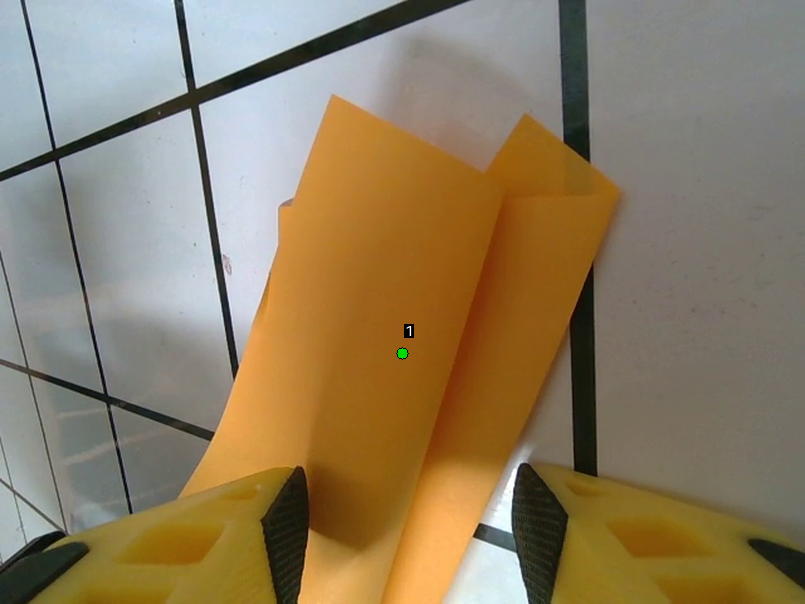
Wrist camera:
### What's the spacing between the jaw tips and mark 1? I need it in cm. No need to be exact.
About 3 centimeters.

